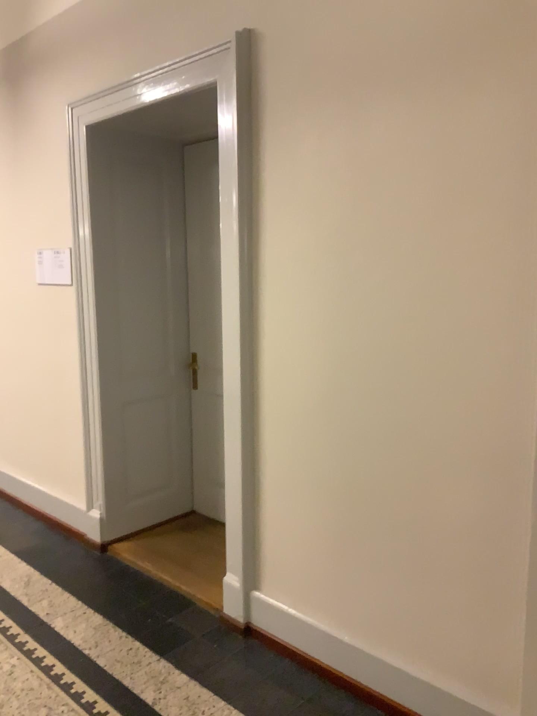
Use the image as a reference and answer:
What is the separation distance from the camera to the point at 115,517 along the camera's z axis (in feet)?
11.4

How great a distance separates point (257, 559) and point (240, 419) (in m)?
0.63

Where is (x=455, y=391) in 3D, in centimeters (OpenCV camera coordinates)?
(60, 13, 191)

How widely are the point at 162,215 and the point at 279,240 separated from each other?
55.5 inches

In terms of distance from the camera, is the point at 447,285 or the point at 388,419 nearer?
the point at 447,285

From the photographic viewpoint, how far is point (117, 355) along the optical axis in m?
3.42

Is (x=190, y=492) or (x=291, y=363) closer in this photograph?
(x=291, y=363)

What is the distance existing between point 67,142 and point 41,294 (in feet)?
3.24

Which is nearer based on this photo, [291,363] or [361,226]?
[361,226]

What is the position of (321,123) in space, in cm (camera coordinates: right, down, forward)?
(20, -82, 218)

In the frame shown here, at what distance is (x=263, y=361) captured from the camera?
2475mm

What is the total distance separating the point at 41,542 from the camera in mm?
3535

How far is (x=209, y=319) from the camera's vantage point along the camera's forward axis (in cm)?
363

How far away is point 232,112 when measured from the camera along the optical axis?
239 cm

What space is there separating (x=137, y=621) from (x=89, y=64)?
9.17 ft

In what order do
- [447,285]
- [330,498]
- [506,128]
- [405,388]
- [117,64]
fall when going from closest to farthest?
[506,128] < [447,285] < [405,388] < [330,498] < [117,64]

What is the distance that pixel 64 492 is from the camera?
3.80 meters

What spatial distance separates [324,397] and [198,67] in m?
1.49

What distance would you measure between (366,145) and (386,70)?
0.24m

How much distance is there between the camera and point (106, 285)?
10.9ft

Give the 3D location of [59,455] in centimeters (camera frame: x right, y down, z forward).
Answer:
(-133, 68, 383)

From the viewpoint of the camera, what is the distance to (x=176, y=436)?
148 inches

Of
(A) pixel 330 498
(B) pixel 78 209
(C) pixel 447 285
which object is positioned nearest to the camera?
(C) pixel 447 285
